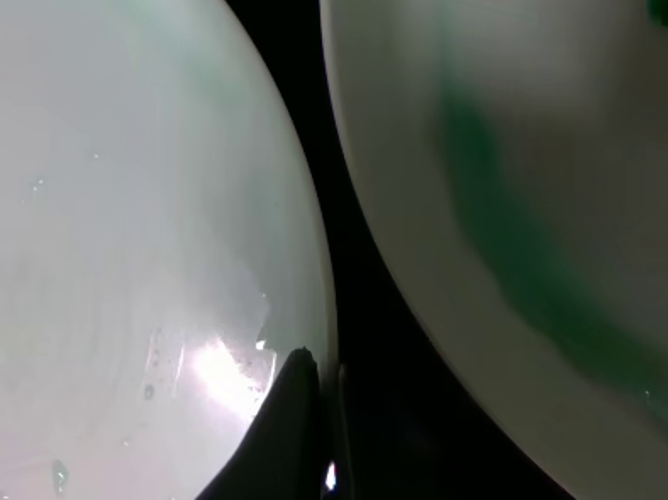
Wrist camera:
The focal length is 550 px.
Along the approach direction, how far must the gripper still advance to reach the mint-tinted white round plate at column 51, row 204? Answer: 35 mm
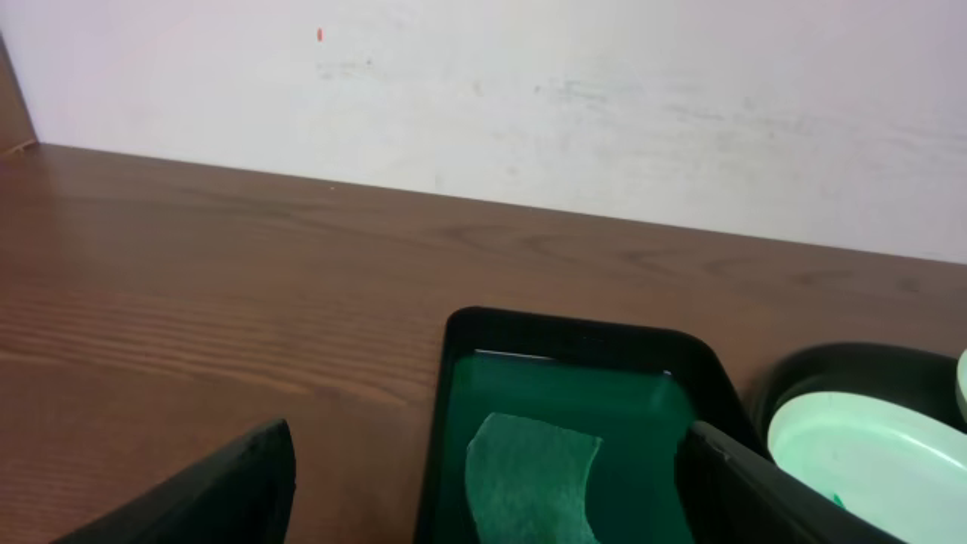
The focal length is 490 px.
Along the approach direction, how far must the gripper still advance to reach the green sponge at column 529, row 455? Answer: 119 mm
